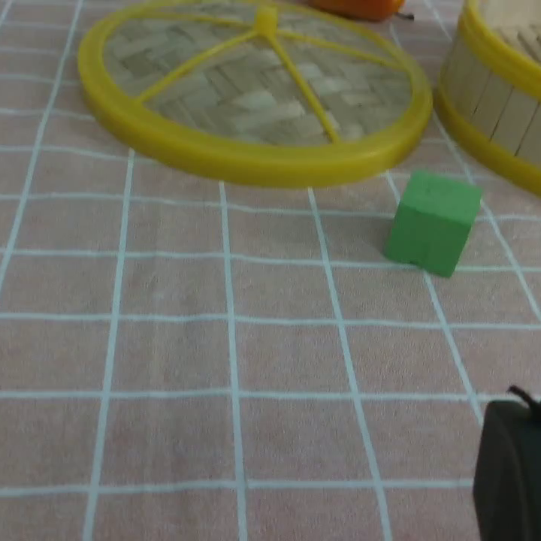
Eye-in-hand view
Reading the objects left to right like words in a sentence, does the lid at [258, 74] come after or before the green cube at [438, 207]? Before
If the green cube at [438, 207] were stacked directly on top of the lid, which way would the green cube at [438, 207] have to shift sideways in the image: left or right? Left
